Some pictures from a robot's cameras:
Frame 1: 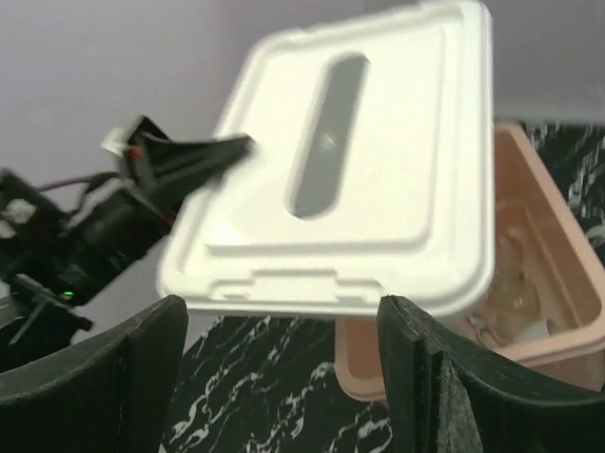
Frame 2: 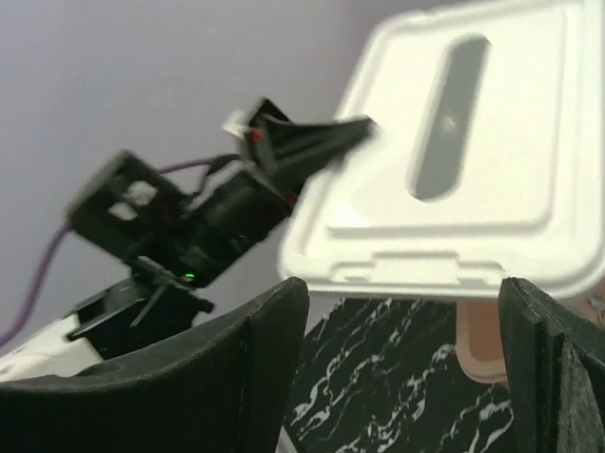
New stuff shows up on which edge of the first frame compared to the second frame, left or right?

right

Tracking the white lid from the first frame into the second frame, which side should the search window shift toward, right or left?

right

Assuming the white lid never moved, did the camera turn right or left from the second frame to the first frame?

right

